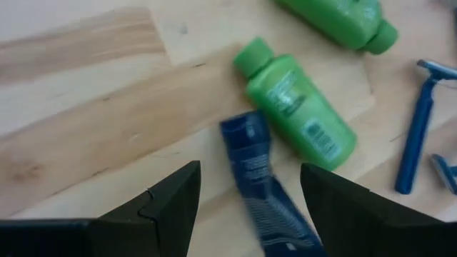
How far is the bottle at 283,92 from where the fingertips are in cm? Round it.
6 cm

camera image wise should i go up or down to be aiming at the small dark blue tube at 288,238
down

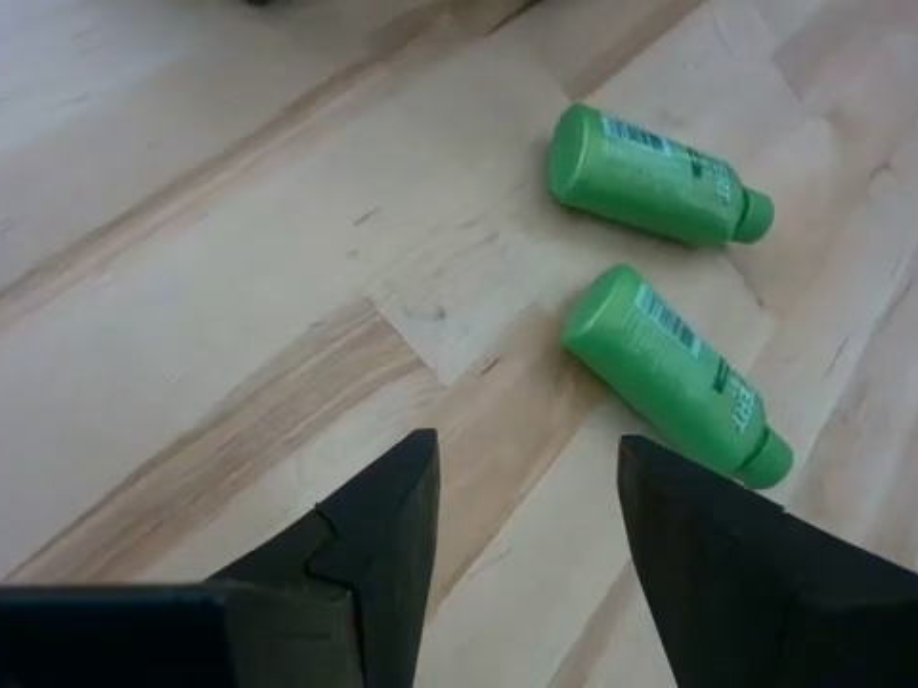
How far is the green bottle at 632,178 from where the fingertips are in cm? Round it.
15 cm

